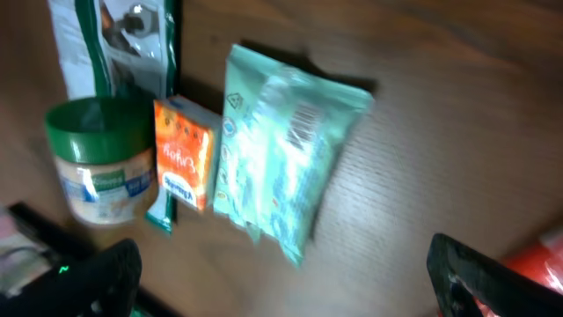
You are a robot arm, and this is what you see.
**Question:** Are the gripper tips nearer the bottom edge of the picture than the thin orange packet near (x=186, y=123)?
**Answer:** yes

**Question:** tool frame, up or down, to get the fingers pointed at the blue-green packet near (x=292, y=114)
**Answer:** up

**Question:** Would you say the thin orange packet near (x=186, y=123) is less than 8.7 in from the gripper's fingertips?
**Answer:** yes

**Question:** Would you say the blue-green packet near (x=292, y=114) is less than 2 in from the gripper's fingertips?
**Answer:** no

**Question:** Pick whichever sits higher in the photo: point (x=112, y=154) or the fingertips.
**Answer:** point (x=112, y=154)

